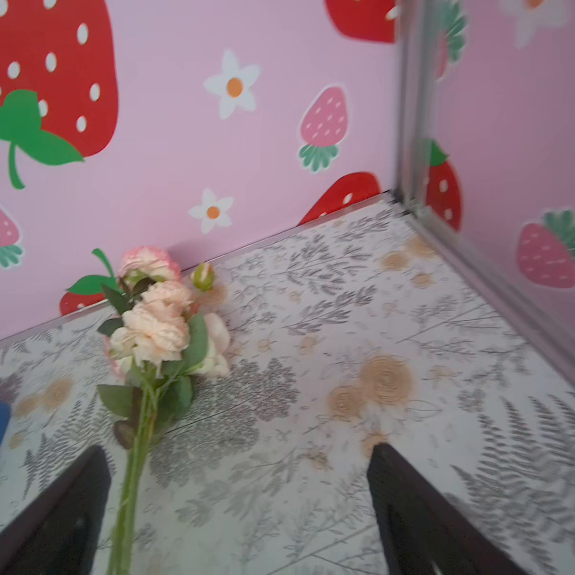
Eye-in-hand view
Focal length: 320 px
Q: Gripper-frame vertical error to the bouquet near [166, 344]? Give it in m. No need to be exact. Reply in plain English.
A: For the arm to point straight at the bouquet near [166, 344], its up/down shift in the end effector's frame is 0.10 metres down.
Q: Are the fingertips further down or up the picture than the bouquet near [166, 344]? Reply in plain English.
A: In the picture, the fingertips appear further down.
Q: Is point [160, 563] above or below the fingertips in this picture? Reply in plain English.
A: Point [160, 563] appears below the fingertips in the picture.
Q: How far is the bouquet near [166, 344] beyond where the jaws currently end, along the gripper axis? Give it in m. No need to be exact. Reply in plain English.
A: For the fingertips to be even with the bouquet near [166, 344], the arm must advance 0.19 metres.
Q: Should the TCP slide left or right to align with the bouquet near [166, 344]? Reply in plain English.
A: Relative to the end effector, the bouquet near [166, 344] falls on the left.
